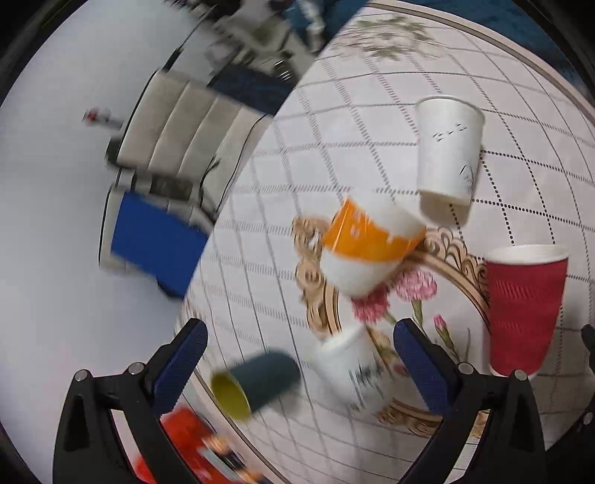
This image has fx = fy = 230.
Find the depth of the grey padded chair seen at (185, 123). 69.7 centimetres
Which is nearer to us in this shot, the orange-and-white cup seen at (367, 245) or the point at (237, 200)? the orange-and-white cup seen at (367, 245)
depth from camera for the tall white cup seen at (448, 148) 13.7 centimetres
I need to know if the point at (257, 148) is closer than 60 centimetres to the camera. yes
Find the distance between the point at (289, 145) and the camera. 28.9 centimetres
Which one is closer up, the point at (166, 352) or the point at (409, 74)? the point at (166, 352)
